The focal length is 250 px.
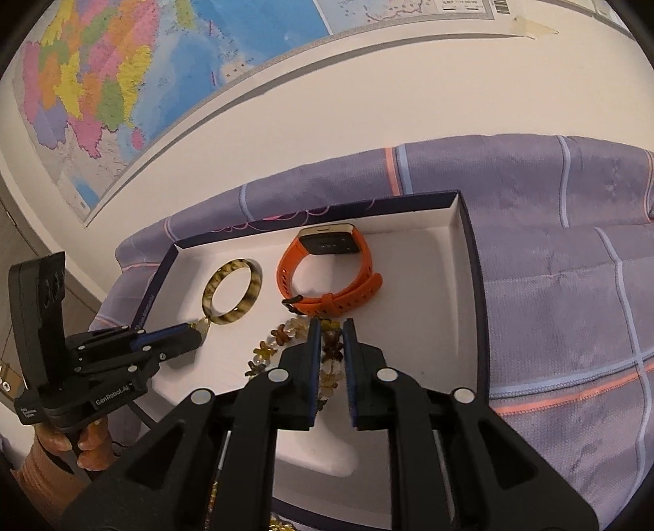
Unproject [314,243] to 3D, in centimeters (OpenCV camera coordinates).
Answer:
(-1.0, -1.4, 17.9)

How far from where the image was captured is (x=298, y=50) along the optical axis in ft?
0.491

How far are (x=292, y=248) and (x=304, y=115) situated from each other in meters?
0.125

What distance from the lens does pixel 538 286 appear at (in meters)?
0.115

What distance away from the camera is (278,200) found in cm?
25.0

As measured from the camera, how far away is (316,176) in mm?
228

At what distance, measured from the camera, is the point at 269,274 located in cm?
19.9

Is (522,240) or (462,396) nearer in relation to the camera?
(462,396)

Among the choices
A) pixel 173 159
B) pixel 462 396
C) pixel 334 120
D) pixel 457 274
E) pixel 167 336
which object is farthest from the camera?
pixel 173 159

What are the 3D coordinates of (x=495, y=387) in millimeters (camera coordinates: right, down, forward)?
(86, 64, 97)

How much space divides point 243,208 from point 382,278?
0.191 metres

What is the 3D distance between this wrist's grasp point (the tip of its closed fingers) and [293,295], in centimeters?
5.4

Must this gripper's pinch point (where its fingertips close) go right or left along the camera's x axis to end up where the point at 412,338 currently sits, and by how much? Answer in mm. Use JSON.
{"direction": "right", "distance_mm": 45}

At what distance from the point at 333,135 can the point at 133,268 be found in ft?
1.585

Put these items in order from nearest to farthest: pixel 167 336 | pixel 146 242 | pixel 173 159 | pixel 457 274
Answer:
pixel 457 274 < pixel 167 336 < pixel 173 159 < pixel 146 242

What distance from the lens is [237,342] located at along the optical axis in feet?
0.565

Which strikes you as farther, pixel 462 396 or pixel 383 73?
pixel 383 73

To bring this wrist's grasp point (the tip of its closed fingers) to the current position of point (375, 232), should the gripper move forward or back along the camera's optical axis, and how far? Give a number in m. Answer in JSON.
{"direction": "forward", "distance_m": 0.048}

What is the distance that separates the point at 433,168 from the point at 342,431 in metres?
0.200

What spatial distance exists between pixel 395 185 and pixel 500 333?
146 millimetres

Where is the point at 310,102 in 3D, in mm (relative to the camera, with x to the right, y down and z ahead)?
(-17, -142, 189)

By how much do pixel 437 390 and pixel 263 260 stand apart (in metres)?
0.166

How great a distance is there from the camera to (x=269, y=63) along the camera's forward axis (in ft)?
0.528

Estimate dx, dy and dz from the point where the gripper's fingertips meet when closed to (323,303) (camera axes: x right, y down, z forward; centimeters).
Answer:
(-0.5, -1.3, 1.5)

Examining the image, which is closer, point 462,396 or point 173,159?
point 462,396

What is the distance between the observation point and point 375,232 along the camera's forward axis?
177 mm

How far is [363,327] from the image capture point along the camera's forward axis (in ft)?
0.470
